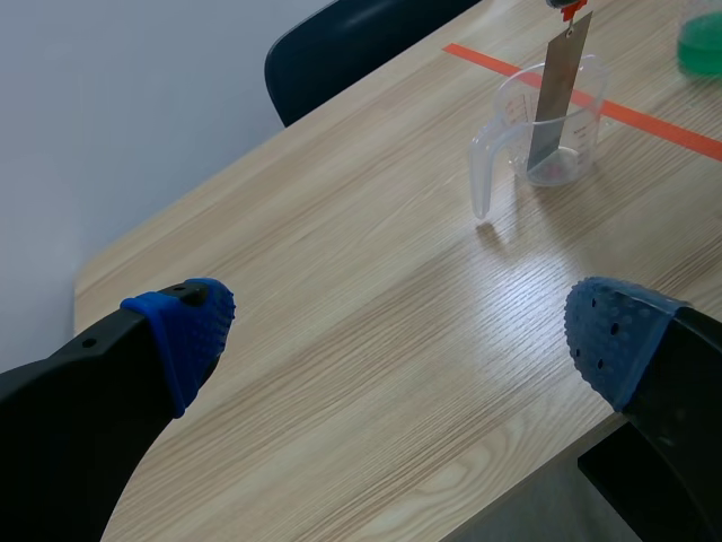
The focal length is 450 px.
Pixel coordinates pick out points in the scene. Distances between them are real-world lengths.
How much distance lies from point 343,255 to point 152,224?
36.0cm

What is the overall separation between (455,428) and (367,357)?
0.325 ft

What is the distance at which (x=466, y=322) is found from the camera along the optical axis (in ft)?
1.206

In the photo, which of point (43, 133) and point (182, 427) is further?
point (43, 133)

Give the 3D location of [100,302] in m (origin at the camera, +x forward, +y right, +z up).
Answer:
(0.587, -0.352, -0.030)

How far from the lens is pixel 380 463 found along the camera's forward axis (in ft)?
1.057

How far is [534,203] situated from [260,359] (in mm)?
300

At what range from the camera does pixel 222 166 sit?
3.228 ft

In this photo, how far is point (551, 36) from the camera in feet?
1.897

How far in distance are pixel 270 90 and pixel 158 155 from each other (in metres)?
0.261

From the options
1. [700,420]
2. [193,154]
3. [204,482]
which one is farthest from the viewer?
[193,154]

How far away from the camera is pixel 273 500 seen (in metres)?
0.334

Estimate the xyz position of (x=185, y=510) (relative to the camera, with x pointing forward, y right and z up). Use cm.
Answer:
(35.6, -14.5, -18.8)

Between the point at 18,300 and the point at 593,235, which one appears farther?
the point at 18,300

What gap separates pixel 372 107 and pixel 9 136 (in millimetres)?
499

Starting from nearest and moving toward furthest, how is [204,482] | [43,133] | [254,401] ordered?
[204,482]
[254,401]
[43,133]

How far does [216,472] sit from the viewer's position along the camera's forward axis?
0.367 meters

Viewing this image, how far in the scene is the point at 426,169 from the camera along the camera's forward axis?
0.506m

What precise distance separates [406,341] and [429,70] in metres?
0.446

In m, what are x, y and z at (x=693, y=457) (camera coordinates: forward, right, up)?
(0.074, 0.056, -0.030)

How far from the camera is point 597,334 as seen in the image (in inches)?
3.73

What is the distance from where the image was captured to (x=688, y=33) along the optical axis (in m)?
0.425
